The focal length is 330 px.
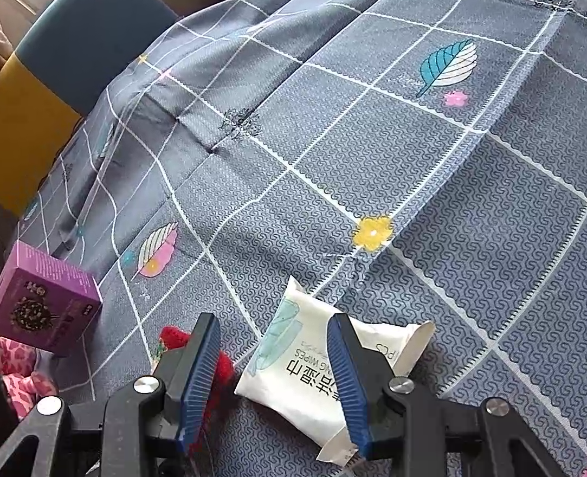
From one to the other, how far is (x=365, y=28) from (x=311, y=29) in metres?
0.071

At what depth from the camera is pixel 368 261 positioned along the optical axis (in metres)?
0.196

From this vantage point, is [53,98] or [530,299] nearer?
[530,299]

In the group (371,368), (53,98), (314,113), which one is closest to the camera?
(371,368)

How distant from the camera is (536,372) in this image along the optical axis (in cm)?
12.2

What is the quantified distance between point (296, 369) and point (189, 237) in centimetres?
18.1

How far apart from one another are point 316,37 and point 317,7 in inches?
2.78

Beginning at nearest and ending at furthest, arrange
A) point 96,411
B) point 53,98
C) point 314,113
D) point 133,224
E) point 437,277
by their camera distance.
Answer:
point 96,411 < point 437,277 < point 314,113 < point 133,224 < point 53,98

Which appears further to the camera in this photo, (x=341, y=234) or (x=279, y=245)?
(x=279, y=245)

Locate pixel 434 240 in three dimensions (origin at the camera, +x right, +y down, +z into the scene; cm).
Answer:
(8.3, 0.2, 18.3)

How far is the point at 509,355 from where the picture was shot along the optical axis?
0.441 feet

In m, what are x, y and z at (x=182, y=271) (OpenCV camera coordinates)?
(-0.102, 0.031, 0.293)

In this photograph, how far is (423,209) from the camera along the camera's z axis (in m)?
0.192

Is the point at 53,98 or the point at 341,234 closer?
the point at 341,234

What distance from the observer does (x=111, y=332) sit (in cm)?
30.8

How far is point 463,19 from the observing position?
24.8cm

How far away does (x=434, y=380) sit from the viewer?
5.83 inches

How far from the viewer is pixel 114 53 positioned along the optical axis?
26.55 inches

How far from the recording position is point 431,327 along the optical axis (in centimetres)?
15.0

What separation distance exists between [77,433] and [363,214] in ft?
0.657

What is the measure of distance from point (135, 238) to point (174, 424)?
0.327 metres

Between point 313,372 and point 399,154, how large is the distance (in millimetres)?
157

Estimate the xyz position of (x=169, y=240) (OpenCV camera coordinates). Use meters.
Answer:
(-0.124, 0.002, 0.318)
